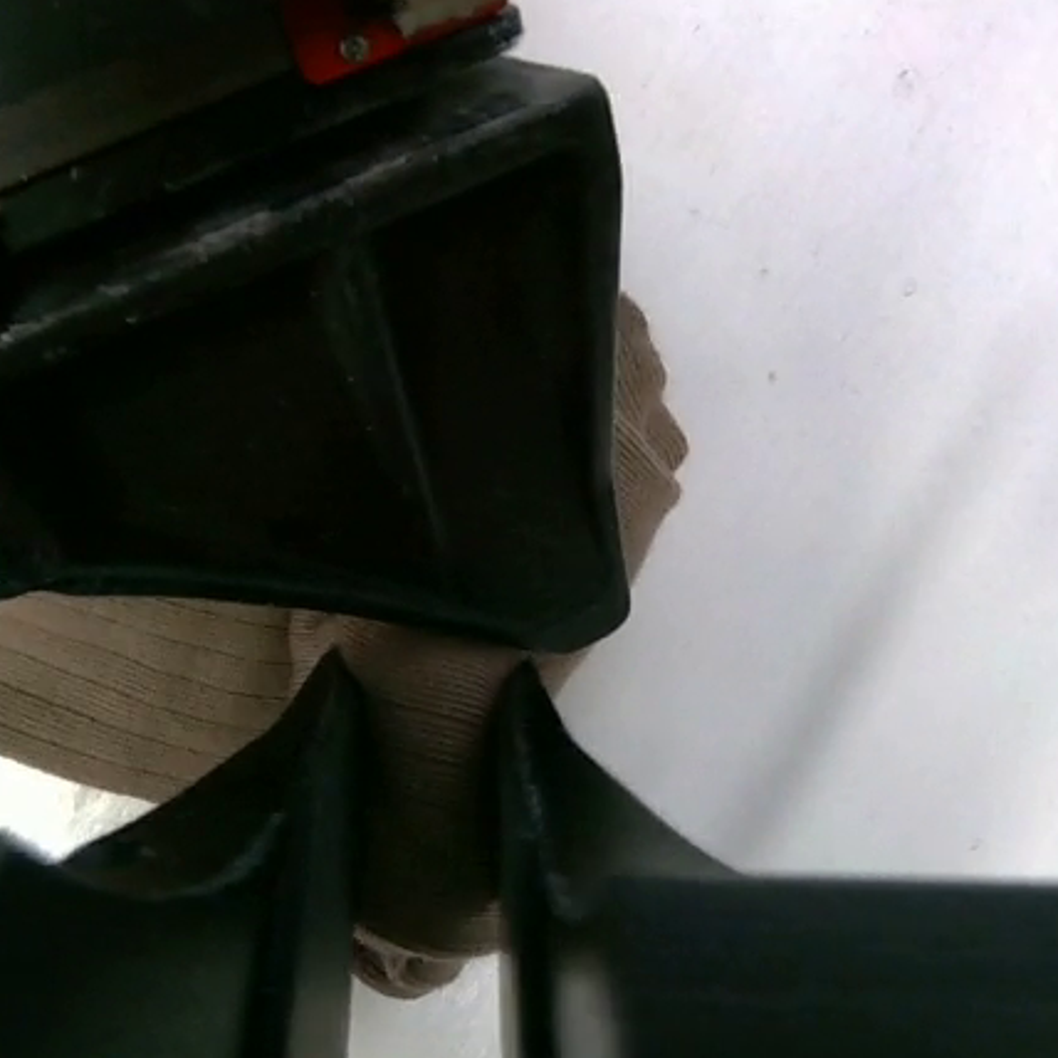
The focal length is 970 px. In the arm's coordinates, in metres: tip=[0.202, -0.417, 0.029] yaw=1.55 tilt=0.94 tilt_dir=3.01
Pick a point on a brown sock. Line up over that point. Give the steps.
Brown sock: pixel (127, 695)
Going straight down, the gripper lands at: (439, 679)
Error right in the image ≈ -0.050 m
Error up in the image ≈ -0.004 m
Image right, in the arm's axes = (cos(yaw), sin(yaw)) = (cos(1.55), sin(1.55)) = (0.021, 1.000)
Image up, in the arm's axes = (-sin(yaw), cos(yaw)) = (-1.000, 0.021)
Move = error right × image right + error up × image up = -0.050 × (0.021, 1.000) + (-0.004) × (-1.000, 0.021) = (0.003, -0.050) m
Target = tip + move = (0.202, -0.417) + (0.003, -0.050) = (0.205, -0.467) m
Distance to move = √(0.003² + (-0.050)²) = 0.050 m
Lined up already (within 0.02 m)? 0.050 ≥ 0.02, so no
